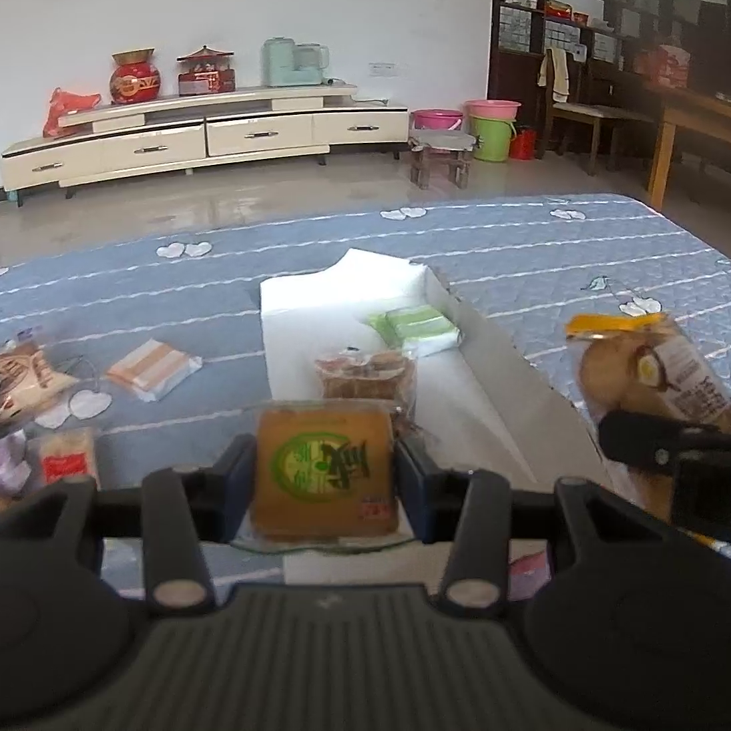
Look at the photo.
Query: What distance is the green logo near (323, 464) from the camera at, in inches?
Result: Roughly 5.1in
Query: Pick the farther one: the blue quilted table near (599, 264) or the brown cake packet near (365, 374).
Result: The blue quilted table
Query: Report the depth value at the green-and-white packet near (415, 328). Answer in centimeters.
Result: Roughly 42.5cm
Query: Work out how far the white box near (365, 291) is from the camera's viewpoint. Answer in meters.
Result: Roughly 0.496m
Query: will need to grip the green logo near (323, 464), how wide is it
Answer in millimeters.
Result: Roughly 26mm
